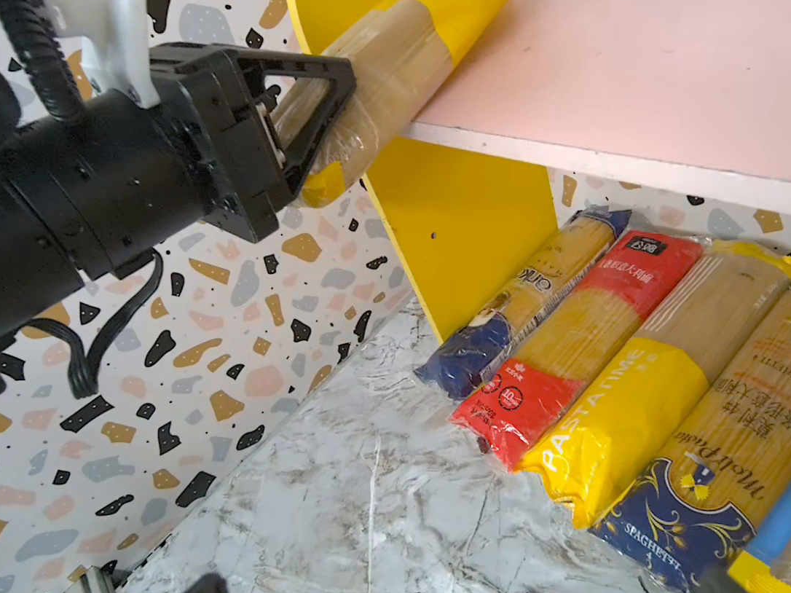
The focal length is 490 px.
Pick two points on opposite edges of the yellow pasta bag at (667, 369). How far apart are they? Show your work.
Actual span ~ 29.2 cm
Endpoints: (552, 498), (771, 253)
Span in pixels = sqrt((771 - 552)**2 + (498 - 253)**2) = 329 px
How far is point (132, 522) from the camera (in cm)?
69.6
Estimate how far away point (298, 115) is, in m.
0.250
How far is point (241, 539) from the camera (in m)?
0.630
